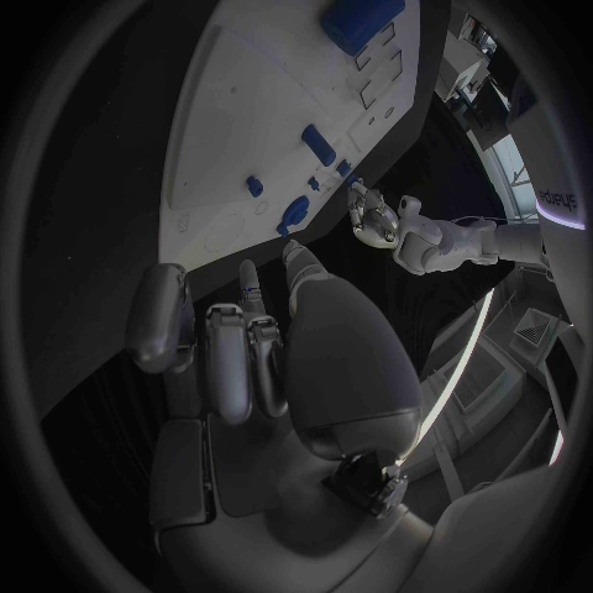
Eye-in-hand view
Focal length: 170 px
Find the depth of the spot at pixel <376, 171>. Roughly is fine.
Roughly 49 centimetres.

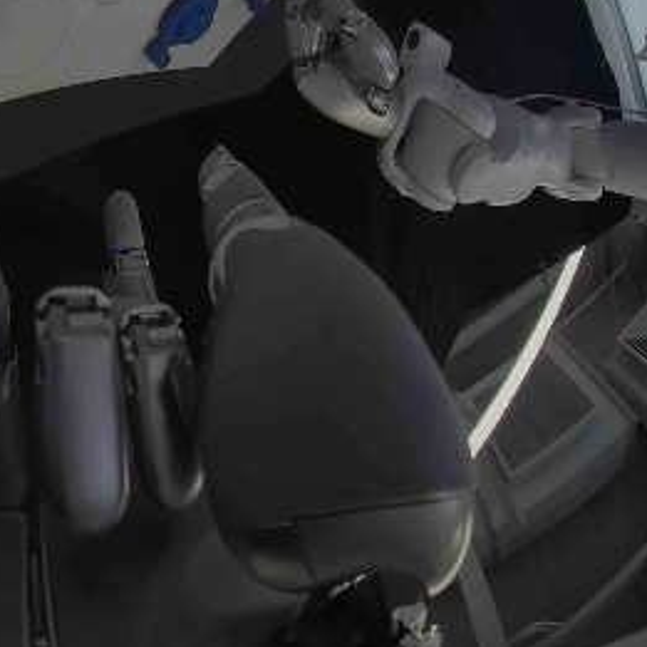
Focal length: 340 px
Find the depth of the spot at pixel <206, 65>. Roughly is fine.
Roughly 38 centimetres.

